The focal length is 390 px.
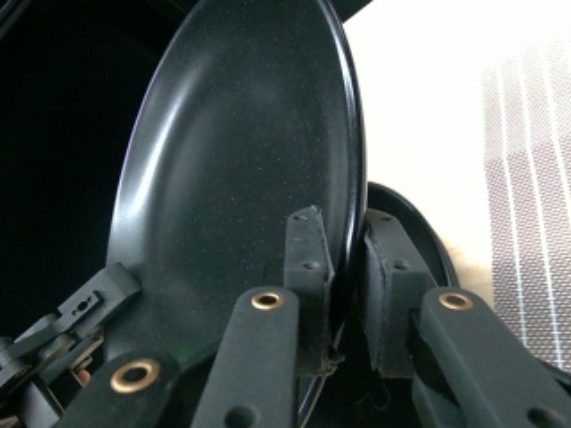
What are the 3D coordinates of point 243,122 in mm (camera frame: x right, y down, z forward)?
(-21, -47, 198)

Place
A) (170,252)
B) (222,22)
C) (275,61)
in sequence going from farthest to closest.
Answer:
(170,252) → (222,22) → (275,61)

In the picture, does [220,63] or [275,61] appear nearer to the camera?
[275,61]

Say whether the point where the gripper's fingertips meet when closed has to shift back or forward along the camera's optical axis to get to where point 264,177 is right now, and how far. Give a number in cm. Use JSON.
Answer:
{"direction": "forward", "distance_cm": 6.8}

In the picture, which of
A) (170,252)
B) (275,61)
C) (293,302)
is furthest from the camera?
(170,252)

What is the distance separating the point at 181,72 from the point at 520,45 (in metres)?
0.214

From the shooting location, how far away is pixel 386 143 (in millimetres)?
302

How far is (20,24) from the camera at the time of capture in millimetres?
1149

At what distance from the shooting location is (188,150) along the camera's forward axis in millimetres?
233

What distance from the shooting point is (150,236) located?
9.38 inches

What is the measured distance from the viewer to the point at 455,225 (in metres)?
0.221

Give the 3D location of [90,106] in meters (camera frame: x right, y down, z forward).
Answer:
(-0.621, -0.344, 1.261)

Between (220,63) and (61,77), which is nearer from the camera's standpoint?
(220,63)

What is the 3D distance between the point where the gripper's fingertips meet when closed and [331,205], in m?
0.010

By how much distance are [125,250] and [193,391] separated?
0.197 m

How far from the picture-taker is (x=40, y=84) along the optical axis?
3.829 ft

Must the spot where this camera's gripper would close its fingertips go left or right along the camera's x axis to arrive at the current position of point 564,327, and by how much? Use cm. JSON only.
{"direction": "right", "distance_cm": 10.4}

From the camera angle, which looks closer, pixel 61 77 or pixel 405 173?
pixel 405 173

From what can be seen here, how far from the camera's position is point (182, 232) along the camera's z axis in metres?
0.221

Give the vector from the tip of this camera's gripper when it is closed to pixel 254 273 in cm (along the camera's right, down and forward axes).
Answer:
(-2.8, 2.0, 5.9)

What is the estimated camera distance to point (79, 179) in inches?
46.64

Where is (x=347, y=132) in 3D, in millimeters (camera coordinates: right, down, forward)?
(16, -21, 99)

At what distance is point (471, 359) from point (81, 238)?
50.10 inches

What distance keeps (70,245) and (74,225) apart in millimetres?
58

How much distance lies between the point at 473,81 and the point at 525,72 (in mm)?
35

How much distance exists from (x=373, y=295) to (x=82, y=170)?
1.293m

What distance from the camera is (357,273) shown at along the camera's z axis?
0.089 metres
